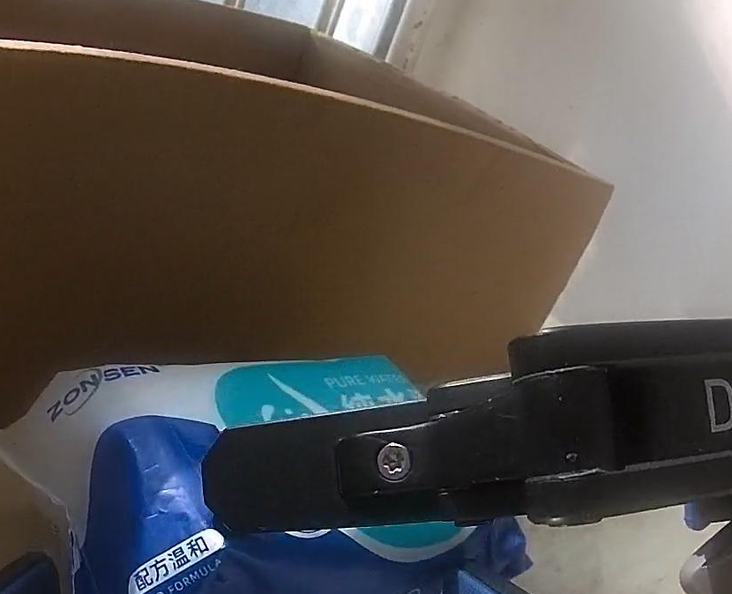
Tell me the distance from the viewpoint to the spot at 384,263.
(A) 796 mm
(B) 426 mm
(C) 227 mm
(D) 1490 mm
C

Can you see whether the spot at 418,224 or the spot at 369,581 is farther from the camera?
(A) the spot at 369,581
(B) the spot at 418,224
B

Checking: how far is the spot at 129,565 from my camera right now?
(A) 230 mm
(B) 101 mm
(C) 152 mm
B

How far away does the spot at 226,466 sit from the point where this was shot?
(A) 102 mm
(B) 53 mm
A

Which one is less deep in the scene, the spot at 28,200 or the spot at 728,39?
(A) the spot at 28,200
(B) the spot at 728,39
A

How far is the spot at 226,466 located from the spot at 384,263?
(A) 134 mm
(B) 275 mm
A

